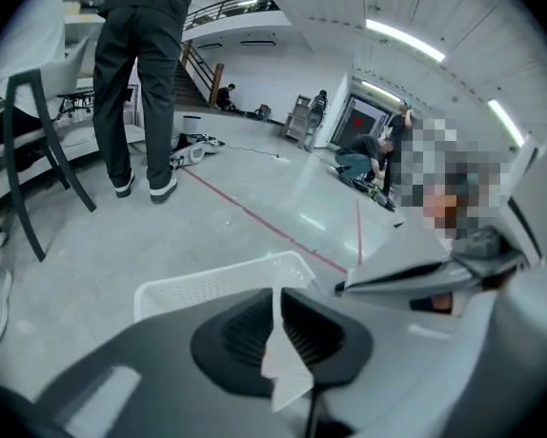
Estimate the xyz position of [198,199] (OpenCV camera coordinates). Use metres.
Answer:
(-0.392, -0.102, 0.699)

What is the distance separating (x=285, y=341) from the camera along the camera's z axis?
1.106 feet

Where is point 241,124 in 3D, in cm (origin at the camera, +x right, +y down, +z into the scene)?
(-57.3, -170.0, 225.7)

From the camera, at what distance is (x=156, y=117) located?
403 millimetres

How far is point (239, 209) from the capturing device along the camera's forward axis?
739mm

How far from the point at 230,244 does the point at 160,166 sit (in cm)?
47.4

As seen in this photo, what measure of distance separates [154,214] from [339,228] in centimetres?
104.5

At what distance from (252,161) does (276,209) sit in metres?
0.751

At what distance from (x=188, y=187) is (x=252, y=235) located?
487mm

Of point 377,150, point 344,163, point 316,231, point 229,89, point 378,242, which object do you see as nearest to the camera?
point 316,231

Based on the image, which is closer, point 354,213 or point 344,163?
point 354,213

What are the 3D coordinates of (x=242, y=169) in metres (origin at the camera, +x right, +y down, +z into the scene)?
(-0.259, -0.419, 1.146)

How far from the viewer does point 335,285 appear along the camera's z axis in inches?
21.88

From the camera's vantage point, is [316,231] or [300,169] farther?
[300,169]

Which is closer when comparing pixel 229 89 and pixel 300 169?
pixel 300 169

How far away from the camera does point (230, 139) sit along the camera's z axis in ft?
5.900

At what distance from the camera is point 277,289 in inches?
16.39

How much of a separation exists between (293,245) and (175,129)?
175.3 centimetres

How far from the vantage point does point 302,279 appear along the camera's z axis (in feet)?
1.089

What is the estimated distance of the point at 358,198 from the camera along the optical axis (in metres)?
1.589

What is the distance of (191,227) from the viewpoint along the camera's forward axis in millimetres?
556

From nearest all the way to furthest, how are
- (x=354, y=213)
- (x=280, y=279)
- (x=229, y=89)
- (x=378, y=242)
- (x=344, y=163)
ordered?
(x=280, y=279) < (x=378, y=242) < (x=354, y=213) < (x=344, y=163) < (x=229, y=89)

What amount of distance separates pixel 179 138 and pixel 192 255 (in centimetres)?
107.7
